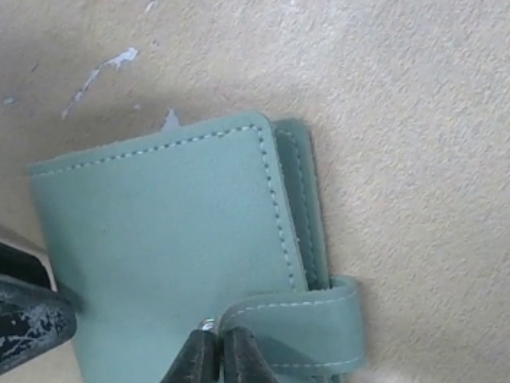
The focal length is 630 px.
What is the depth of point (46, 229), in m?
0.171
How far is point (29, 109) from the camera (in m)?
0.182
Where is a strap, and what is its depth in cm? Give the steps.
Position in the image: (305, 325)
Opposite edges: (284, 293), (304, 374)
Span in pixels = sqrt((304 - 284)^2 + (374 - 293)^2) = 83 px
Actual span ≈ 2.1 cm
Distance from the camera = focal length * actual span / span in pixels = 630 * 2.1 / 83 = 15.9 cm
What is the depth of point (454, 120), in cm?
14.2
